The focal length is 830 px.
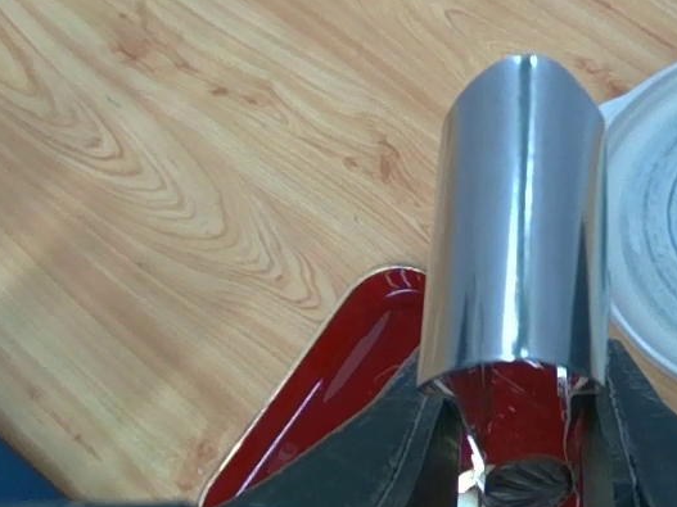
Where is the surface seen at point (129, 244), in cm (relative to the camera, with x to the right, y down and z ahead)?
(-11.1, -0.5, 48.9)

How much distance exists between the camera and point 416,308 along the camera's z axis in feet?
1.37

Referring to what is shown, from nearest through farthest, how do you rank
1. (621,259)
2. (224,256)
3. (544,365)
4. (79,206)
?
(544,365), (621,259), (224,256), (79,206)

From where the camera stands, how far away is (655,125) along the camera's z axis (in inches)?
15.85

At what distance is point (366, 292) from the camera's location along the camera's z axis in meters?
0.42

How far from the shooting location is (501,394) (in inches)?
4.60

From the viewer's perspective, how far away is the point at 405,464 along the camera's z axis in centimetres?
9.1

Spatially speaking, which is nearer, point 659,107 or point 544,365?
point 544,365

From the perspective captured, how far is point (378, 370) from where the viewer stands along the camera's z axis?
0.42 meters

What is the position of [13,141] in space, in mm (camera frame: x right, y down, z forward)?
(-186, -66, 539)

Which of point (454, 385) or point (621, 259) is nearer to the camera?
point (454, 385)

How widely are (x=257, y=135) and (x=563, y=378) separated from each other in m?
0.39

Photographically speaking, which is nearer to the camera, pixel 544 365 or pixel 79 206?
pixel 544 365

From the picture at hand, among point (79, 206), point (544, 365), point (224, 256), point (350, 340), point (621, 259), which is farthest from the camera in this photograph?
point (79, 206)

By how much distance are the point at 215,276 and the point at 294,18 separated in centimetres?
16.3

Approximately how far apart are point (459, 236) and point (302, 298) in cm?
32.1

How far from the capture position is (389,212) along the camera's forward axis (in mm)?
446

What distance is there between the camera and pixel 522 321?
4.50 inches

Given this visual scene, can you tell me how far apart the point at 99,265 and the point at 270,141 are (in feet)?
0.38

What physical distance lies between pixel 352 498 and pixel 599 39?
16.42 inches

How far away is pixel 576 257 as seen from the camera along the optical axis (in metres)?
0.12

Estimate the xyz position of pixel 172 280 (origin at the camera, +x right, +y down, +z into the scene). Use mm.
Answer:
(-85, 15, 472)

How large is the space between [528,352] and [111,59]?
474 mm
